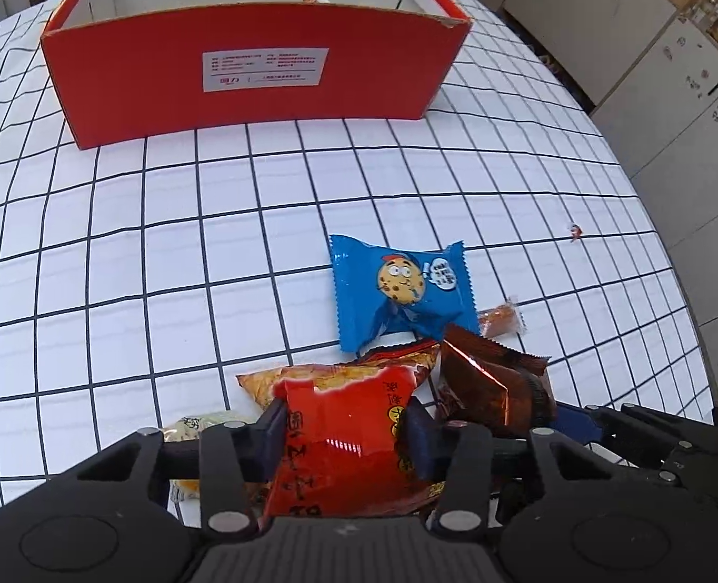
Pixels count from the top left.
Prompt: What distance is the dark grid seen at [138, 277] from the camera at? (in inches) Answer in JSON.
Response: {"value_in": 7.8}

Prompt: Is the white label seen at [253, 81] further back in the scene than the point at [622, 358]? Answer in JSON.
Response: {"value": false}

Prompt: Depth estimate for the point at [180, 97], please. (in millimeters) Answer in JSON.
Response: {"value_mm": 216}

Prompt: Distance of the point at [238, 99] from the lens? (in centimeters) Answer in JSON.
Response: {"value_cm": 23.5}

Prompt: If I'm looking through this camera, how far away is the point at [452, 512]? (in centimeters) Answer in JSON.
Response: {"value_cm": 6.1}

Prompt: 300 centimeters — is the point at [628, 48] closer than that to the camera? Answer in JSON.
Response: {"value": true}

